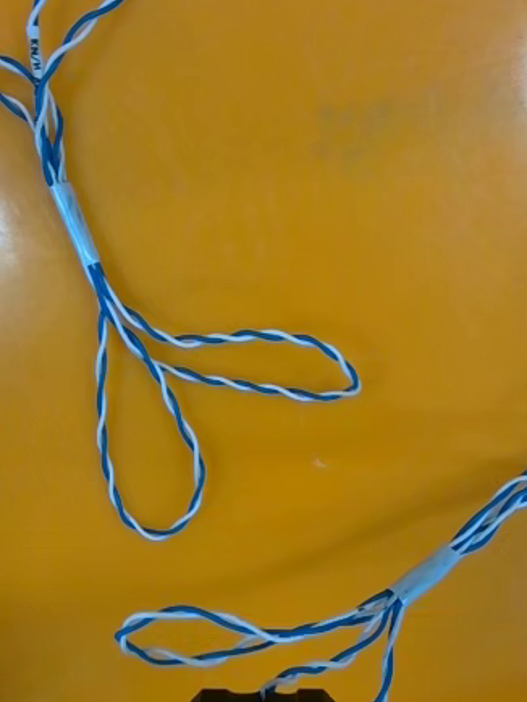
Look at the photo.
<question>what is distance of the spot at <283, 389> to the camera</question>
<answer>160 mm</answer>
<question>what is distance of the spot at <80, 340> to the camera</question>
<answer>159 mm</answer>
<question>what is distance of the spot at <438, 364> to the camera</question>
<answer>160 mm</answer>
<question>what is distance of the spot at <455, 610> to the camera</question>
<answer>170 mm</answer>
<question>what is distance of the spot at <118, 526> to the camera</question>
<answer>167 mm</answer>
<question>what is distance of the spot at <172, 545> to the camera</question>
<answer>168 mm</answer>
